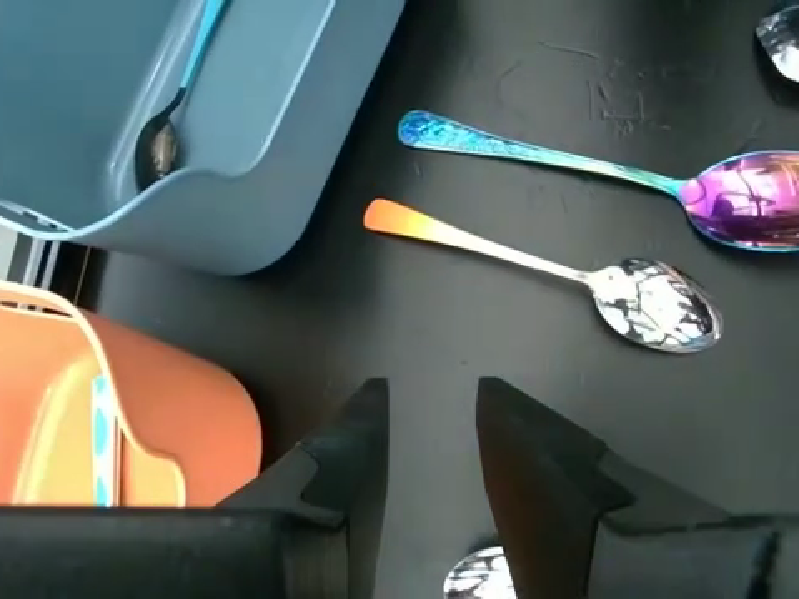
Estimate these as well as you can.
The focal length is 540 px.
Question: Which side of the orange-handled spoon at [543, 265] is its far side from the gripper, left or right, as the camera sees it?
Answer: Right.

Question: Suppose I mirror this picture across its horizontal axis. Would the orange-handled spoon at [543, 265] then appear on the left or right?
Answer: Right.

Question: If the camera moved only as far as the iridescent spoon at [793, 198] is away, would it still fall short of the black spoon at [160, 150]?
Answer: Yes.

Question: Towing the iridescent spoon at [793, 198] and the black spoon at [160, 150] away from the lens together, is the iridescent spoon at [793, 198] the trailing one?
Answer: Yes.

